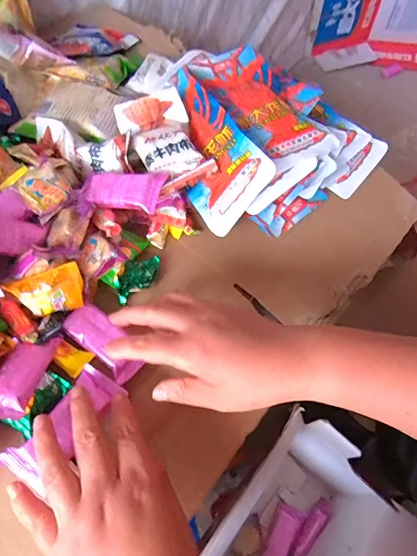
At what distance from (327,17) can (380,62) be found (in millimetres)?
275

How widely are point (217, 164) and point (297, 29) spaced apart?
1.131 meters

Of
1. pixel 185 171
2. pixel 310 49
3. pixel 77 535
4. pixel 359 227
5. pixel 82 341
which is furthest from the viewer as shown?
pixel 310 49

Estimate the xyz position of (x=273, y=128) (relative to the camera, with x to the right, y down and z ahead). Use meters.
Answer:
(0.073, -0.167, 0.430)

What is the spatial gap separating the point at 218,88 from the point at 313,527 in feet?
1.966

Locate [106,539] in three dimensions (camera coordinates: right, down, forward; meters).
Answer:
(-0.065, 0.168, 0.248)

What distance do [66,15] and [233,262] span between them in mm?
535

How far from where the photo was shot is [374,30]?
55.39 inches

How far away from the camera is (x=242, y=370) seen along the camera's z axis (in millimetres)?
297

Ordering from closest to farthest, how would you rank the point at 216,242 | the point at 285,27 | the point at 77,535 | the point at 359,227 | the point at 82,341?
the point at 77,535
the point at 82,341
the point at 216,242
the point at 359,227
the point at 285,27

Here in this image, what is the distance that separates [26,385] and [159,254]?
0.199m

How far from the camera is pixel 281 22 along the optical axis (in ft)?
3.840

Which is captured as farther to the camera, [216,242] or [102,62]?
[102,62]

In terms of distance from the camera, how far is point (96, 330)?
361mm

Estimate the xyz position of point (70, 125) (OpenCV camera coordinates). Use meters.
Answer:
(-0.160, -0.177, 0.448)

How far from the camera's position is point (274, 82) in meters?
0.480

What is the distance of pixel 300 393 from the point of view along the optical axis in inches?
11.69

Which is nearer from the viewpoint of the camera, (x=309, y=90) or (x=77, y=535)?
(x=77, y=535)

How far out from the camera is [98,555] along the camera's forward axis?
9.60 inches

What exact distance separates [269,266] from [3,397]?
0.287 meters

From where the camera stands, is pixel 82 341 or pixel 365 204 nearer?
pixel 82 341

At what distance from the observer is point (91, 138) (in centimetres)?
44.9

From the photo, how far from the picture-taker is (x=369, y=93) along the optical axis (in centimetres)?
139.7
